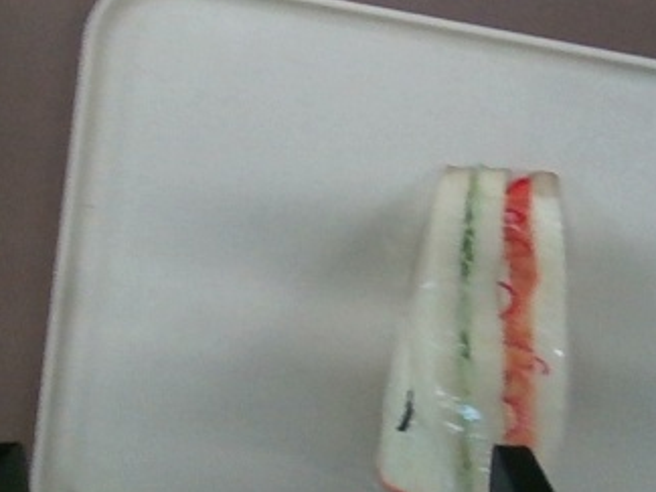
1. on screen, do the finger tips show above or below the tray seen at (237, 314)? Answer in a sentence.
The finger tips appear below the tray seen at (237, 314) in the picture.
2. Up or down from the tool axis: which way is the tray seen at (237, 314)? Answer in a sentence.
To aim directly at the tray seen at (237, 314), the end effector must shift, in its own frame, down.
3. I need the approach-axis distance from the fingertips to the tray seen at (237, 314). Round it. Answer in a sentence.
Along where the gripper points, the separation between its tips and the tray seen at (237, 314) is 0.18 m.
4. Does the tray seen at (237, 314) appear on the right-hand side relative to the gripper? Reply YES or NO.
NO
